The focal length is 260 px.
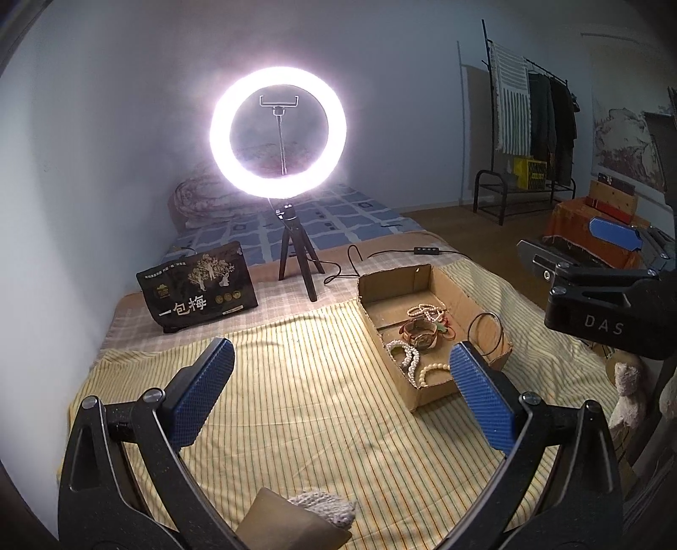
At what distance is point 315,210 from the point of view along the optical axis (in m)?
1.18

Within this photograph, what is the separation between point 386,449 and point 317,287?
39.1 centimetres

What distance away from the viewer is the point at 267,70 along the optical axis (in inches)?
13.97

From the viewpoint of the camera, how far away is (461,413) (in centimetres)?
27.9

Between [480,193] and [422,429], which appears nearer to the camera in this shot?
[422,429]

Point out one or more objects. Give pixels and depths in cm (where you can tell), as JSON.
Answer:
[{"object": "thin metal bangle", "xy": [487, 334]}, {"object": "brown watch", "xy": [421, 334], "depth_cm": 38.1}, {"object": "small tripod", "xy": [304, 264], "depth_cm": 55.0}, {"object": "black snack bag", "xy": [199, 288], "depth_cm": 47.4}, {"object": "small-bead string", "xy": [425, 312]}, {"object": "white pearl necklace", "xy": [410, 352]}]

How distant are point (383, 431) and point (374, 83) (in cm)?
196.3

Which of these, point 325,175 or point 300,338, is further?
point 325,175

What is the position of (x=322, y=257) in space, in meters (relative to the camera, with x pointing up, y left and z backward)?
(0.025, 0.046, -0.717)

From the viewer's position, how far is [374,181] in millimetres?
1864

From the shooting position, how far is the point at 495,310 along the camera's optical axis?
17.39 inches

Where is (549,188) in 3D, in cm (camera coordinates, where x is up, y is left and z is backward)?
(87.3, -233.8, -211.1)

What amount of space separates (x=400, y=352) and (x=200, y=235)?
3.310ft

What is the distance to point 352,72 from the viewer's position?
1.44 metres

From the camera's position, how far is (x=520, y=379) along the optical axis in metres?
0.30

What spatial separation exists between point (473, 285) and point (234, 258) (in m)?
0.51

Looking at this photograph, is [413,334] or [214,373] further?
[413,334]

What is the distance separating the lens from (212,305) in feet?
1.61
